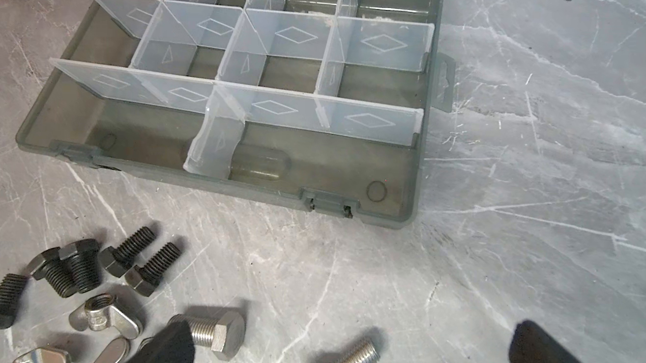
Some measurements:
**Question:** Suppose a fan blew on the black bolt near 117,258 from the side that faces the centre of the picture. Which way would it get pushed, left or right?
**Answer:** left

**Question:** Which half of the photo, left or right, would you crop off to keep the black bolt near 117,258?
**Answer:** right

